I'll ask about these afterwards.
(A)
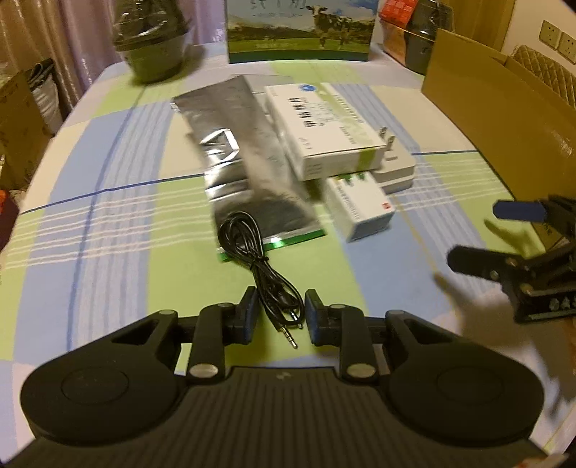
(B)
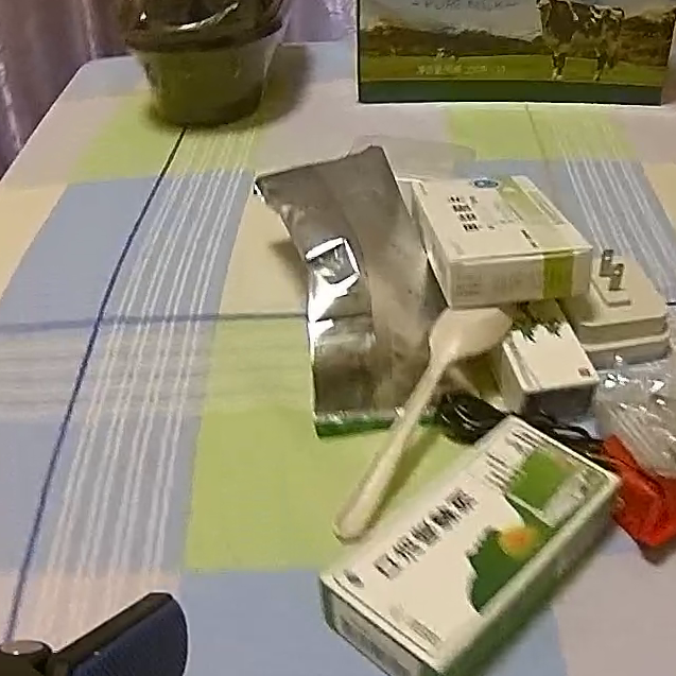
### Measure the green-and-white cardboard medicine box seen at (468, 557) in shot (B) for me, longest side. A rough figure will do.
~114 mm

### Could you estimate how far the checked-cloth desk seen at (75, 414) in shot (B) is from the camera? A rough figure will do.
~366 mm

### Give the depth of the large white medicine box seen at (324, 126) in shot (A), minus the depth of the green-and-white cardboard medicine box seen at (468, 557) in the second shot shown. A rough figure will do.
-77 mm

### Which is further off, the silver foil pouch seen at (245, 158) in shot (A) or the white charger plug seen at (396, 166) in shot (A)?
the white charger plug

